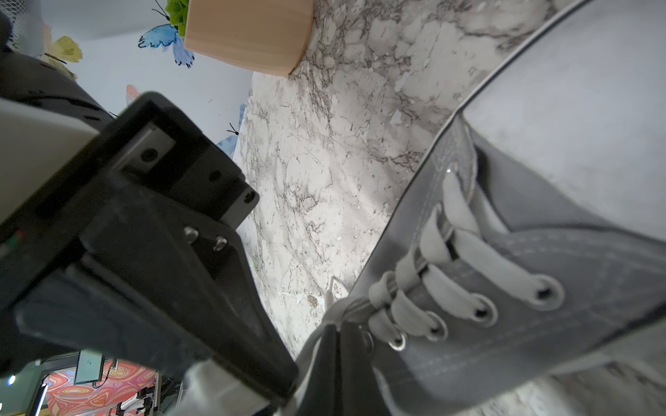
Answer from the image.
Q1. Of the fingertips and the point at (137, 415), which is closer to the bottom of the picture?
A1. the point at (137, 415)

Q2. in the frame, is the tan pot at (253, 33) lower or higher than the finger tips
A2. higher

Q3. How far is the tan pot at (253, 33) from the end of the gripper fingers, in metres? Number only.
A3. 0.292

